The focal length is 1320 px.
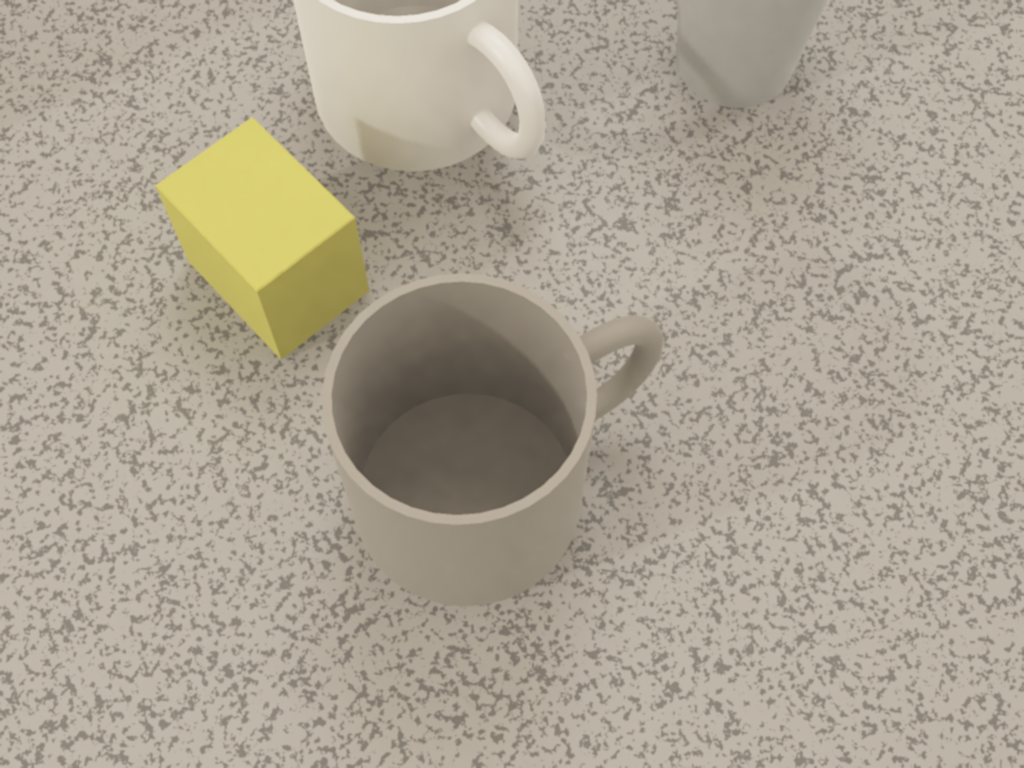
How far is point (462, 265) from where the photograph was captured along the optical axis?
537 millimetres

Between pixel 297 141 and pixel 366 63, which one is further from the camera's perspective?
pixel 297 141

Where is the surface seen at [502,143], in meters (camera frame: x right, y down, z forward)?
(-0.004, -0.096, 0.527)

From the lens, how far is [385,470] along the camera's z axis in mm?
495

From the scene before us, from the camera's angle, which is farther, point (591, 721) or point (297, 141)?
point (297, 141)

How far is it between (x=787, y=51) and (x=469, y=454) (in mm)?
209

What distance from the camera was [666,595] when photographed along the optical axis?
1.574ft

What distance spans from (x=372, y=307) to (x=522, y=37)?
213 mm

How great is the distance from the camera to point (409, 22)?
470mm

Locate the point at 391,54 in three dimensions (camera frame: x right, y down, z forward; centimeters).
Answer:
(-4.4, -12.1, 48.6)

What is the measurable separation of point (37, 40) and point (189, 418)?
20.1 centimetres

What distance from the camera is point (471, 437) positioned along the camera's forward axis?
501 mm

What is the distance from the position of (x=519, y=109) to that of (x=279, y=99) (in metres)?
0.13

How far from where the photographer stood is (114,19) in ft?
1.93

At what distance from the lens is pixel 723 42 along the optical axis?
0.53 metres

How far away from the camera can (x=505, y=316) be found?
44.4 cm

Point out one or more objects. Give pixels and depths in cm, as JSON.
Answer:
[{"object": "block", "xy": [266, 236], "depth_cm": 47.6}]

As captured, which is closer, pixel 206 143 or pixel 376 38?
pixel 376 38
